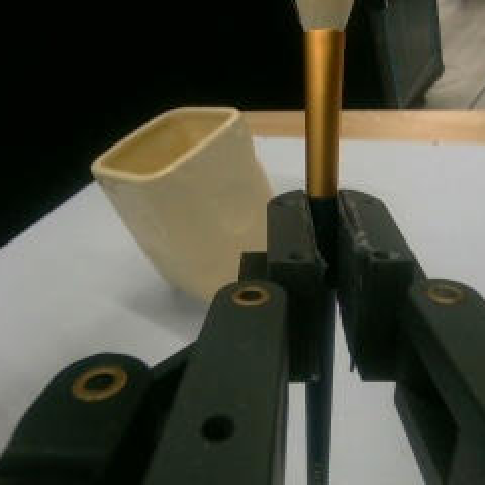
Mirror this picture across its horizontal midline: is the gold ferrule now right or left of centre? right
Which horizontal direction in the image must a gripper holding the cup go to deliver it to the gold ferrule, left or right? right
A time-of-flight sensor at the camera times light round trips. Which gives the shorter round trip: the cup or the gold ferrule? the gold ferrule
